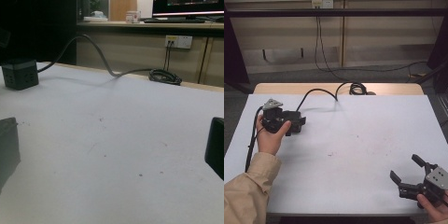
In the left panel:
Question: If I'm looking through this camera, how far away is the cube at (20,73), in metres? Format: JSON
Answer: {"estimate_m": 0.410}

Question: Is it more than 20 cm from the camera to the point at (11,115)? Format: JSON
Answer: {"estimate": true}

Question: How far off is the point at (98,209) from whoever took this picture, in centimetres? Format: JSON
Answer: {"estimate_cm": 17.0}

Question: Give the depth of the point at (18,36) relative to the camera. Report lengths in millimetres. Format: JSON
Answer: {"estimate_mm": 1165}

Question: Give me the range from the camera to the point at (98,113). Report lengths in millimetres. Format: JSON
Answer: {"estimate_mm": 330}

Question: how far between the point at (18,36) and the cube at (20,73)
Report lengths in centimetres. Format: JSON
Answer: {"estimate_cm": 91.8}

